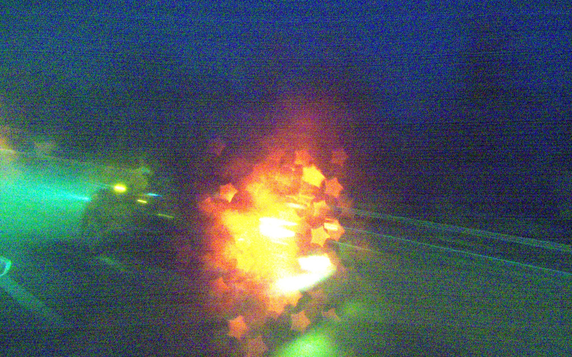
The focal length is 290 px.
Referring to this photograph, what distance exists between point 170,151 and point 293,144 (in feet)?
64.4

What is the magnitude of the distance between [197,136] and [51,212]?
121 feet

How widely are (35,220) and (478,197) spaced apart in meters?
28.3

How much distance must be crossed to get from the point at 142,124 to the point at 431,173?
45125 millimetres

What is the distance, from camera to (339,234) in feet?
8.50

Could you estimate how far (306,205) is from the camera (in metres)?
2.89

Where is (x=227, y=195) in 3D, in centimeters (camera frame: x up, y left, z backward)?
(-10, 70, -344)

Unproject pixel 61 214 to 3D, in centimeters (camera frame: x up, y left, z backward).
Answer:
(-69, 583, -758)

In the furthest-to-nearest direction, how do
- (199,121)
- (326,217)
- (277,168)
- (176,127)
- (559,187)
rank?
1. (176,127)
2. (277,168)
3. (199,121)
4. (559,187)
5. (326,217)

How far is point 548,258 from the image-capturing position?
12694mm

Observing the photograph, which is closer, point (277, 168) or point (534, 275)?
point (534, 275)

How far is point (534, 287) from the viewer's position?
660 centimetres

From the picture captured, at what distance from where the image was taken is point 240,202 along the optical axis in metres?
3.51

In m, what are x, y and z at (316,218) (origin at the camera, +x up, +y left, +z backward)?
(-0.29, -0.28, -2.75)

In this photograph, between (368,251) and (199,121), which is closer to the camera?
(368,251)

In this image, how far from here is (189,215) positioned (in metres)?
3.55

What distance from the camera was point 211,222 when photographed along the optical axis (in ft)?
11.0

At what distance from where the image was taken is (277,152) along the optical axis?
47.2 meters

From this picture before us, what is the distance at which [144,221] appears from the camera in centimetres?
388

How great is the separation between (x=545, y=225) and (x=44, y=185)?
26.4m

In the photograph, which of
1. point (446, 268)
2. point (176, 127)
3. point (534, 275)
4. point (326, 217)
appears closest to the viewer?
point (326, 217)

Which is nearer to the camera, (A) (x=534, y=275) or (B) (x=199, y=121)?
(A) (x=534, y=275)

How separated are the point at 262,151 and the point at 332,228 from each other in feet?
141
